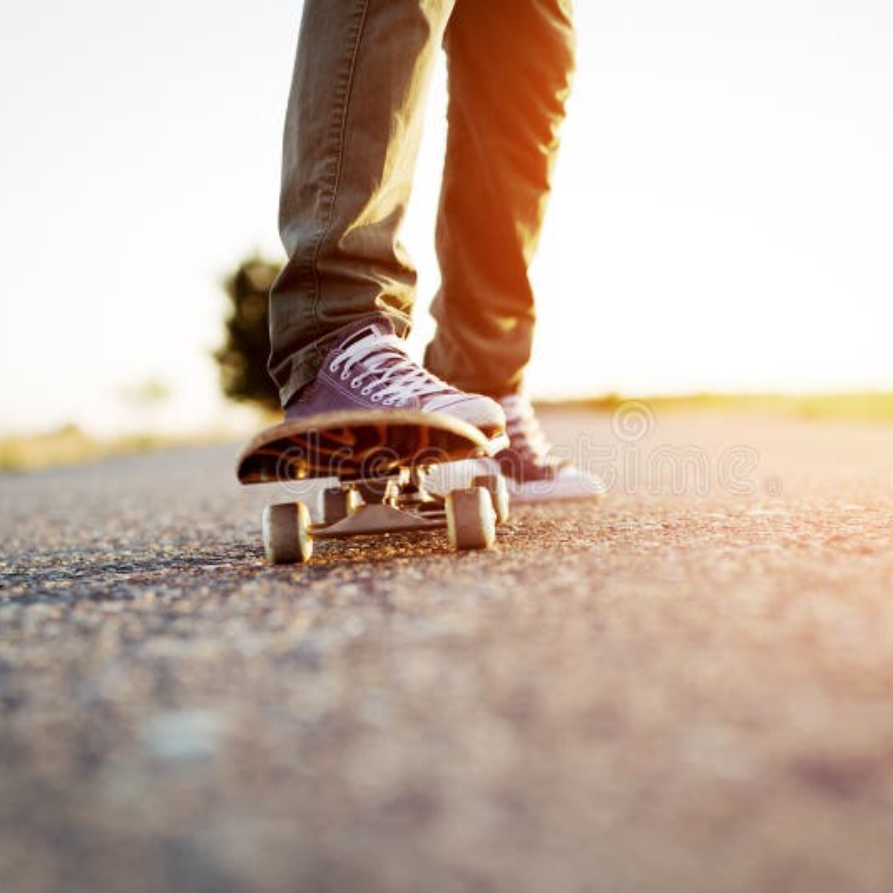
Operator: How long do you think the skateboard truck @ (388, 514) is? Round it.
Robot: Looks like 8 inches.
Operator: Estimate how far the skateboard truck @ (388, 514) lies from the sneaker @ (388, 382) in the physical scene. Round it.
Robot: approx 5 inches
